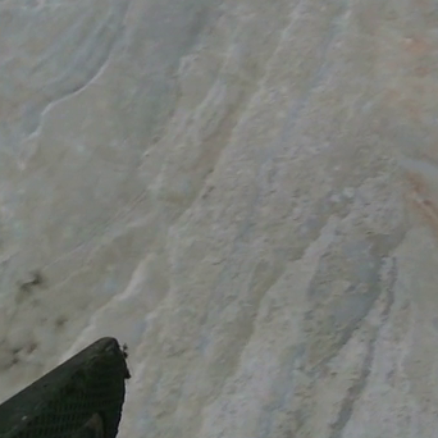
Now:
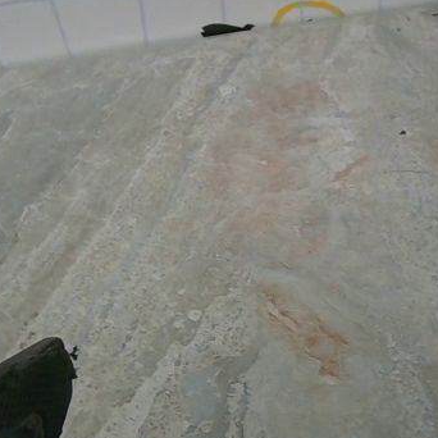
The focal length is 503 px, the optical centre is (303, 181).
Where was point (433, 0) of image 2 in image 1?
out of view
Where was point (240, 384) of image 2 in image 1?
[389, 259]
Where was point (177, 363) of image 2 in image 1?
[336, 232]
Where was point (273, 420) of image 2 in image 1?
[416, 292]
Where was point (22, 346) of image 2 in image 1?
[205, 197]
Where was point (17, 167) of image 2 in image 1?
[165, 10]
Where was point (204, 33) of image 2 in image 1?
out of view
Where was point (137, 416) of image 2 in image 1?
[307, 271]
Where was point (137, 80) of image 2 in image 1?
out of view
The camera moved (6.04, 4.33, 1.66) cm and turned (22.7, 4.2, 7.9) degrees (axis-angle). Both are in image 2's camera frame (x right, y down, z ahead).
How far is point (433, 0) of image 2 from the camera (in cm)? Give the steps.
In image 1: out of view, so can't triangulate
Depth by eye: about 50.7 cm
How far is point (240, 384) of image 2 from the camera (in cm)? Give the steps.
In image 1: (389, 259)
Lens distortion: small
With the camera's turn undone = (389, 259) rotated by (-22.7, -4.2, -7.9) degrees = (388, 473)
Shift in x = 388 - 240 = 148 px
Pixels from centre = 388 - 303 = 85 px
Depth = (focal length * move right - pixels from centre * move ahead) / shift = (503 * 6.04 - 85 * 1.66) / 148 = (3038.12 - 141.1) / 148 = 2897.02 / 148 = 19.6 cm
